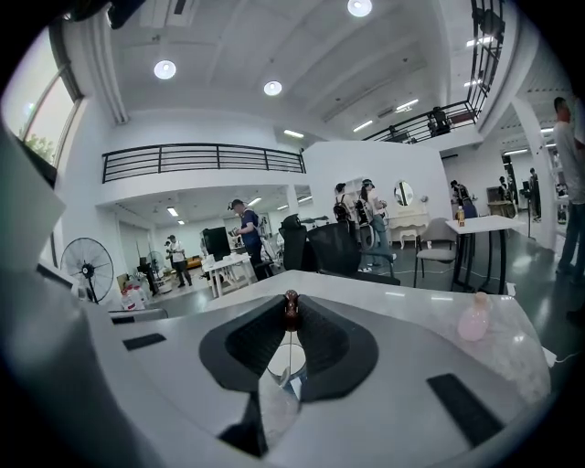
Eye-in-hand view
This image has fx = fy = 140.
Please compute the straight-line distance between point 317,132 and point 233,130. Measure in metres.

about 3.76 metres

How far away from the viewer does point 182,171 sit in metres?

about 2.43 metres

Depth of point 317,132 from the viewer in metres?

about 5.33 metres

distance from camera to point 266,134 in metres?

about 4.03 metres

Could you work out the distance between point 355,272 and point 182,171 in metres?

about 3.68 metres

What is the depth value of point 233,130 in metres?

about 3.34 metres

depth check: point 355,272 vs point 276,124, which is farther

point 276,124

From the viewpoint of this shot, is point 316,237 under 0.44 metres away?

no

